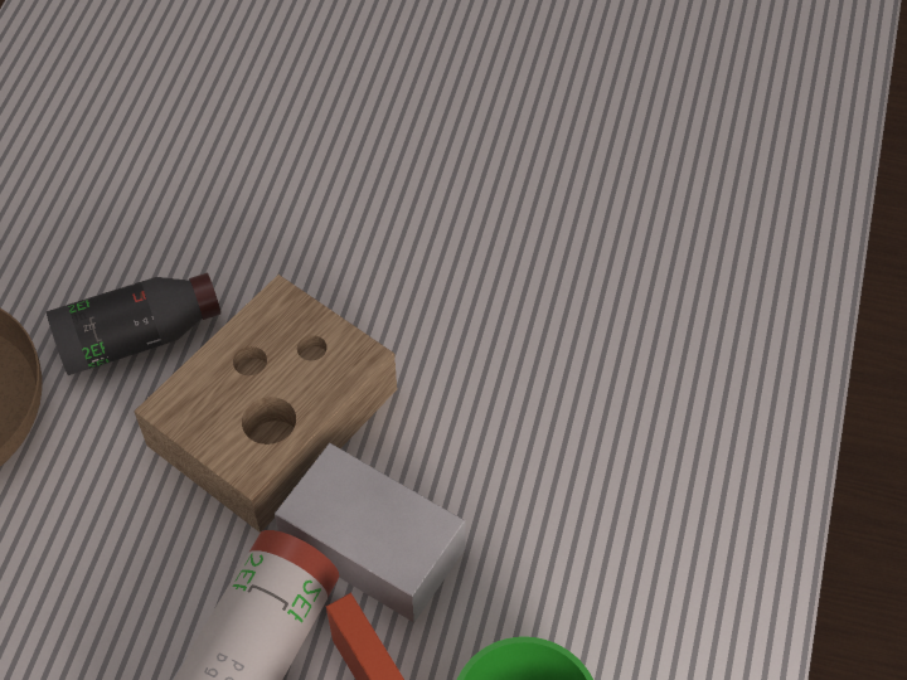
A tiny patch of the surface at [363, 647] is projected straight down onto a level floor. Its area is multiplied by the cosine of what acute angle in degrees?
0

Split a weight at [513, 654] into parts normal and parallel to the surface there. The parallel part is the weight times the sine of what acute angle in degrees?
87

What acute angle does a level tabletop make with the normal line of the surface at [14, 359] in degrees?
90

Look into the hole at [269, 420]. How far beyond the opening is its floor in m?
0.03

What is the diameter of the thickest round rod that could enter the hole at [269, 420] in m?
0.03

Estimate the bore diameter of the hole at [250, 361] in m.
0.02

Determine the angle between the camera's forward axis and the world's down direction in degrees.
33

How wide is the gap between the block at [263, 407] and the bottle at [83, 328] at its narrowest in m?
0.02

